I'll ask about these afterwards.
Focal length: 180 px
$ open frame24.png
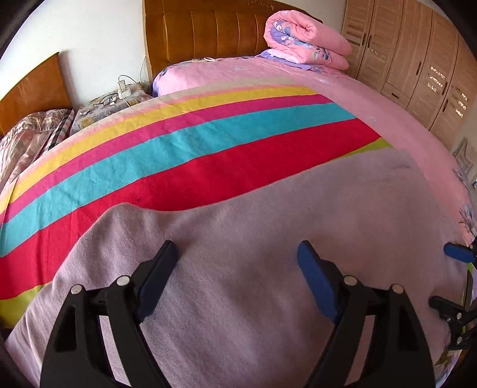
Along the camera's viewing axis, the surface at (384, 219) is 126 mm out.
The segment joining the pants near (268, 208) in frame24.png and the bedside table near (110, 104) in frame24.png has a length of 1105 mm.
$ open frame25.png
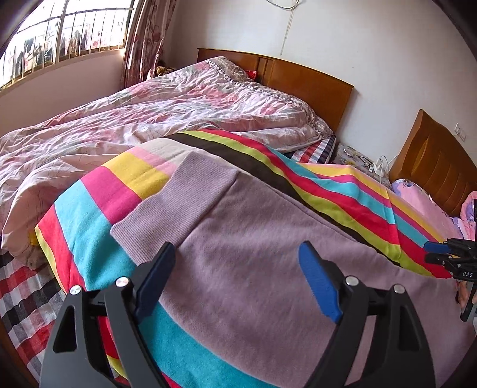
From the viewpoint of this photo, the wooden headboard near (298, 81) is 1237 mm away.
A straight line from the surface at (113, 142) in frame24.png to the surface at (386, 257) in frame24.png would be 327 mm long.
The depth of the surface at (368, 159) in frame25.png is 1207 mm.
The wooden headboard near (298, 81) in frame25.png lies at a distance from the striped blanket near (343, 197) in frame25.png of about 1345 mm.
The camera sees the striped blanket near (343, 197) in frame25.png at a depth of 320 mm.
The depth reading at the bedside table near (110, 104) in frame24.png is 762 mm.
